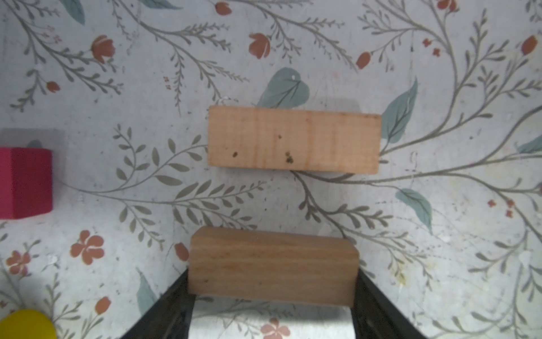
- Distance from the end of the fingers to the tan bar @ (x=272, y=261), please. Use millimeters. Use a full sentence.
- From the fingertips, the distance to the tan bar @ (x=272, y=261) comes to 16 millimeters.
